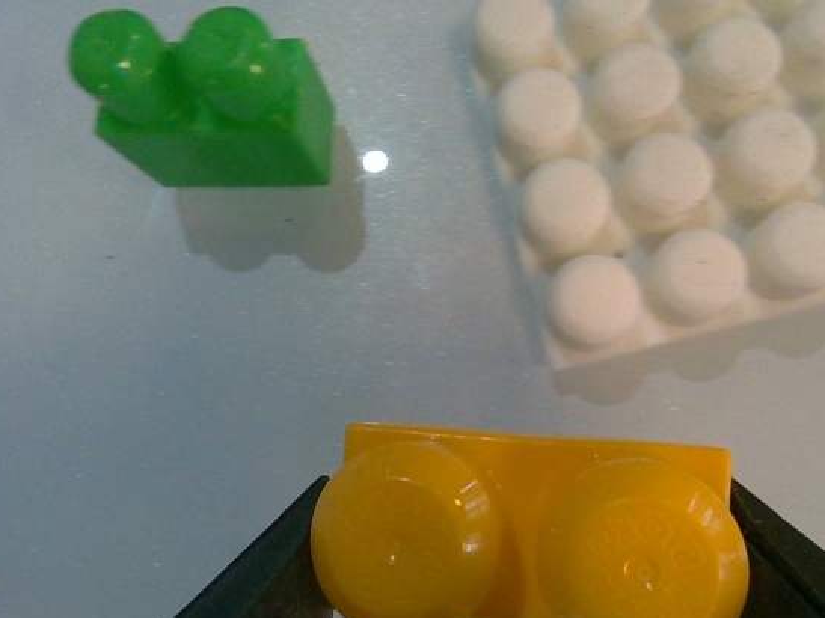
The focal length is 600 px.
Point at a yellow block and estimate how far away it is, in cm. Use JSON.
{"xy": [534, 550], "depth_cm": 8.8}
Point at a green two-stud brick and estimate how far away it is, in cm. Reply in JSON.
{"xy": [211, 98], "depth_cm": 16.4}
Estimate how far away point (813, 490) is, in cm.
18.8
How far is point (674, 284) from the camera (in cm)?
17.6
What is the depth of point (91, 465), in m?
0.202
